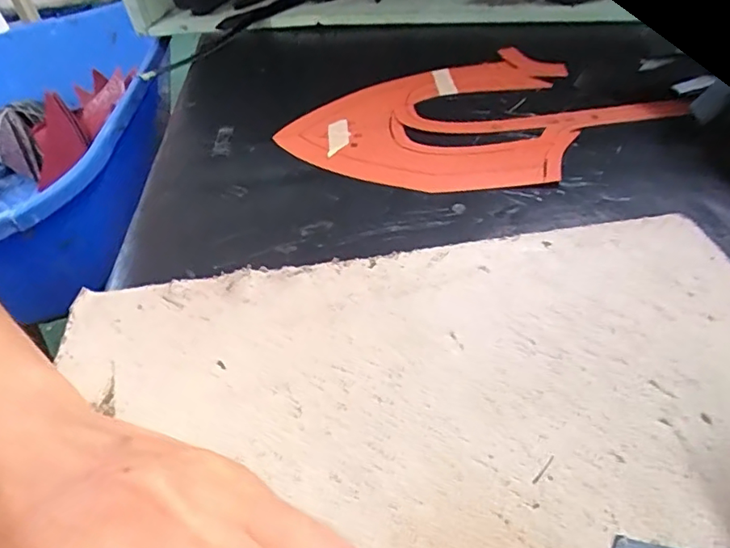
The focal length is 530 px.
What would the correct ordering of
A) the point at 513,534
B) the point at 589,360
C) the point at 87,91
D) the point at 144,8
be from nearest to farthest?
the point at 513,534
the point at 589,360
the point at 144,8
the point at 87,91

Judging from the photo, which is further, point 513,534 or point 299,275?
point 299,275

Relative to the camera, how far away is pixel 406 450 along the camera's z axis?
0.185m

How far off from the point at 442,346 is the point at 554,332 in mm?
46

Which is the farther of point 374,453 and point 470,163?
point 470,163

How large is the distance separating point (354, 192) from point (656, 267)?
18.5cm

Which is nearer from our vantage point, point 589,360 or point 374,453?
point 374,453

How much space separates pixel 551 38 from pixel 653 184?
31.5cm

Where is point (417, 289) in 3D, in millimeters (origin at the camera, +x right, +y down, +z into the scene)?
(24, 7, 245)

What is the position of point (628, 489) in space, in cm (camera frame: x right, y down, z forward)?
(8.3, 6.8, 16.9)

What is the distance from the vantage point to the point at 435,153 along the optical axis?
37.9 cm

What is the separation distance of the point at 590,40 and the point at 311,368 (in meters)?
0.525

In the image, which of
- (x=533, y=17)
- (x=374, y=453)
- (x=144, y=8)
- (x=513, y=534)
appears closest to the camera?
(x=513, y=534)

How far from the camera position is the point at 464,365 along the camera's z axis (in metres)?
0.211

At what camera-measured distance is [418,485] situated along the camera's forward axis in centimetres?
17.5

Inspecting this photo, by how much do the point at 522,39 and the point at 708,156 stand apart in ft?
0.982

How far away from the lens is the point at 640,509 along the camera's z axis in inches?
6.45

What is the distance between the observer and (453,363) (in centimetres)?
21.1

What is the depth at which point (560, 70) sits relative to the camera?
46.4cm

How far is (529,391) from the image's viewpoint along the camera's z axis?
19.9cm

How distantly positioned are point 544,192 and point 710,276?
0.117 meters

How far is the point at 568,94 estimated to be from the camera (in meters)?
0.426

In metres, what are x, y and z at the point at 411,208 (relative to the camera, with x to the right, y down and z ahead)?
(0.029, -0.041, 0.332)
